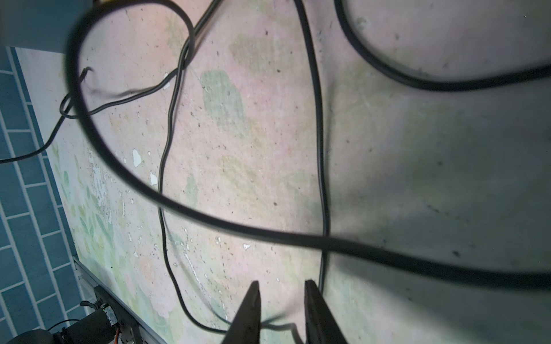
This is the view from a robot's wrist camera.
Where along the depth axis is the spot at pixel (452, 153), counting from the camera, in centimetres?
Around 7.1 centimetres.
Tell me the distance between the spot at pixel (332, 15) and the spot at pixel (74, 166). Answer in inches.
Around 19.2 inches.
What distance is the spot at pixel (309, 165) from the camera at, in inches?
Around 4.1 inches.
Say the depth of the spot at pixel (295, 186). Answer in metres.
Around 0.110 metres.
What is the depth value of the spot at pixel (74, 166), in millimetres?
Around 356 millimetres.
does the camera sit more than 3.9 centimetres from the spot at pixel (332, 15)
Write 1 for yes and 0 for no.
1
